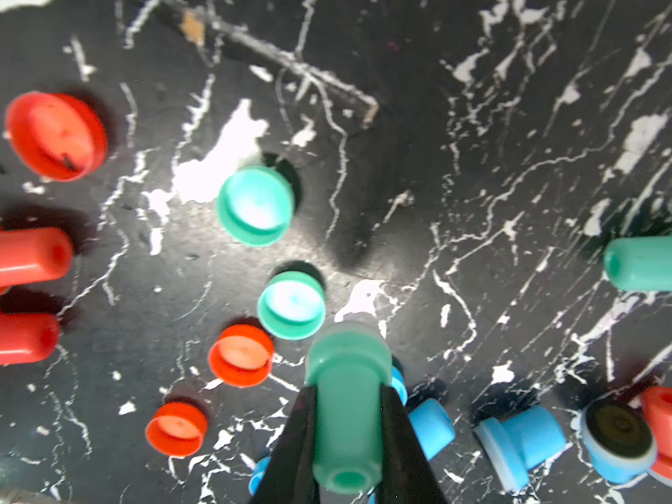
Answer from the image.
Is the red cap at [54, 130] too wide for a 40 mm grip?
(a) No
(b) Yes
a
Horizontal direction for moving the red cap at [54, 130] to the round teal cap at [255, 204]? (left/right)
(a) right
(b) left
a
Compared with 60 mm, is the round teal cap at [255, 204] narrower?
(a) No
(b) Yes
b
